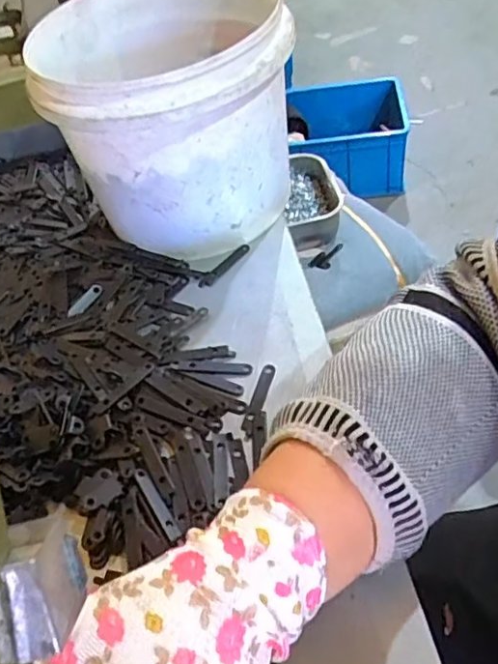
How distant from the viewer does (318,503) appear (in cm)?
24.4

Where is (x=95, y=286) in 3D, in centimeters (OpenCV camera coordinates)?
(-11.8, -3.5, 46.0)

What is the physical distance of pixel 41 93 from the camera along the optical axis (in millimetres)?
393

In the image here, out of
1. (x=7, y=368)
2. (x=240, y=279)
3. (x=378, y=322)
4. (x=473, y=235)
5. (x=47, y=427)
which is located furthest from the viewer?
(x=473, y=235)

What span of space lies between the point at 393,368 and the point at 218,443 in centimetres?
12.9

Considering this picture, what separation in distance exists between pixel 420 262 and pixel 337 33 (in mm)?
2187

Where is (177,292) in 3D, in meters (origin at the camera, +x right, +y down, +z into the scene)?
(-0.055, -0.030, 0.457)

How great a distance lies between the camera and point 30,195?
0.55 meters

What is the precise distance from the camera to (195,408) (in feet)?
1.25

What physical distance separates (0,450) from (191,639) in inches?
8.75

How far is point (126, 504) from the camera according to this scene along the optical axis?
33.9cm

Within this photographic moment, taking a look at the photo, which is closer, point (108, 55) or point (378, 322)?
point (378, 322)

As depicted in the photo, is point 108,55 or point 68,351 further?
point 108,55

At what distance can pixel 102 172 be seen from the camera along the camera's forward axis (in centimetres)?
42.9

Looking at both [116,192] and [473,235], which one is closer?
[116,192]

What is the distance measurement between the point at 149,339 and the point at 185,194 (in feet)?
0.35

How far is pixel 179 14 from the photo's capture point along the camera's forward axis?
505 mm

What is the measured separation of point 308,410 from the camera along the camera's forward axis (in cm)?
27.5

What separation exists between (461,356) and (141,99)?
241mm

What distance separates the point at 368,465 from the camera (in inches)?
9.85

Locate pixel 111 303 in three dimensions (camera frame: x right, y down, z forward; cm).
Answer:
(-10.4, -2.1, 45.5)

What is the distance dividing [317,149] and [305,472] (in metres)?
1.55

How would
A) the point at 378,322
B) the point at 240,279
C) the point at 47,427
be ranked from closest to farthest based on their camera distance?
the point at 378,322 < the point at 47,427 < the point at 240,279
